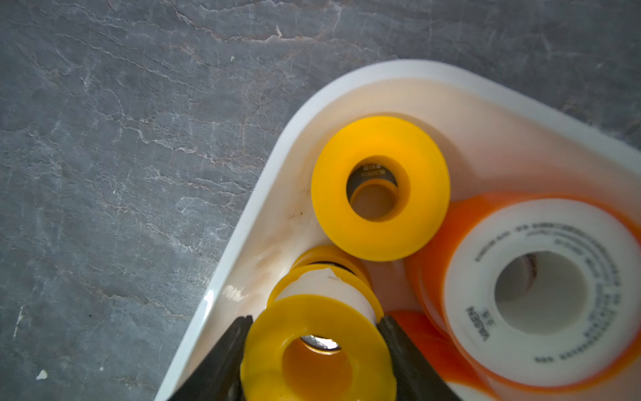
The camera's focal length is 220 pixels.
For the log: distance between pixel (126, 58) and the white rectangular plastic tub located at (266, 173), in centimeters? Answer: About 16.6 cm.
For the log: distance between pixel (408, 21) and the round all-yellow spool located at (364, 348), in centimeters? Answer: About 16.5 cm.
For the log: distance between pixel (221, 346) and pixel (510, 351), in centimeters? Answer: About 10.8 cm.
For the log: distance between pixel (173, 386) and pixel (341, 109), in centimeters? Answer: About 12.1 cm.
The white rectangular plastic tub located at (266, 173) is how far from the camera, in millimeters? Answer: About 82 mm from the camera.
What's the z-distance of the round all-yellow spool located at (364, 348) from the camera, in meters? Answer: I'd say 0.075 m.
